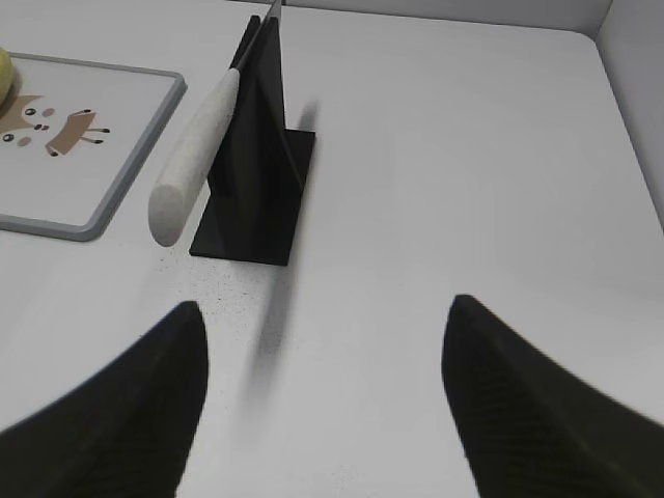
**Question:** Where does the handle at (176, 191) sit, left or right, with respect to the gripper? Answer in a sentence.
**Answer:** Compared with the jaws, the handle at (176, 191) is off to the left.

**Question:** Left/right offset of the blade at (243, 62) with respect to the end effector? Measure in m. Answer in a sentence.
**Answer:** The side-to-side move that centers the gripper on the blade at (243, 62) is 0.055 m left.

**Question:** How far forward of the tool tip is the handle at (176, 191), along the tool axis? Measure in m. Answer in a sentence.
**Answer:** The gripper's remaining advance to be level with the handle at (176, 191) is 0.135 m.

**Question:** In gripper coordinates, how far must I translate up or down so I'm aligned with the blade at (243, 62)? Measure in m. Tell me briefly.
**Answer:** It's 0.032 m up.

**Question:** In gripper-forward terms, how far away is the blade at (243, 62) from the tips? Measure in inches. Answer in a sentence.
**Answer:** The gripper's remaining advance to be level with the blade at (243, 62) is 10.8 in.

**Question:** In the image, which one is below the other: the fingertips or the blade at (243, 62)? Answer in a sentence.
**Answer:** The fingertips appear below the blade at (243, 62) in the image.

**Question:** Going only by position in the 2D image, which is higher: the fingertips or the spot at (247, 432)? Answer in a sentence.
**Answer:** The fingertips are higher in the 2D image.

